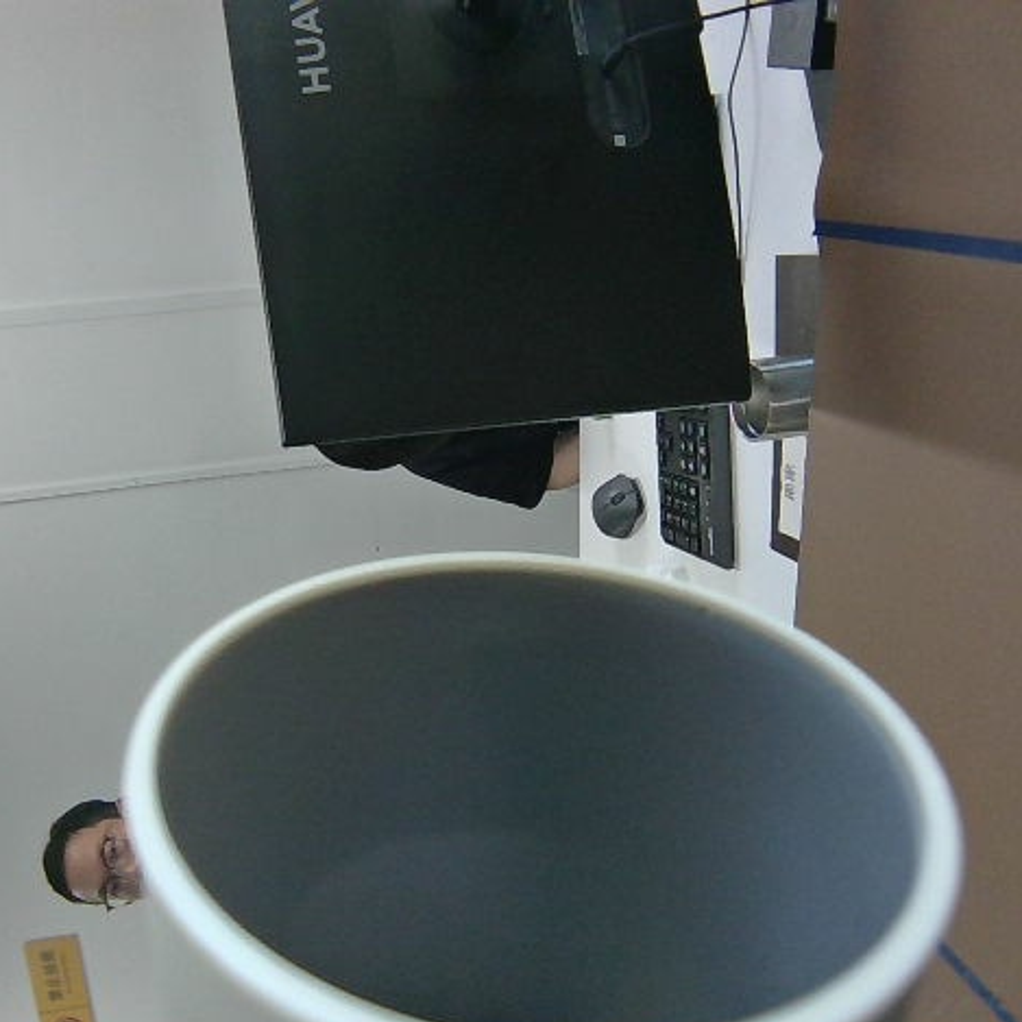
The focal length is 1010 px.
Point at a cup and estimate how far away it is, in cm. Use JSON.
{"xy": [456, 800], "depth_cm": 14.6}
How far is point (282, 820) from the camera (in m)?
0.133
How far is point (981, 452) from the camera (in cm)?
51.9
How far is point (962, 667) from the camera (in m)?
0.555
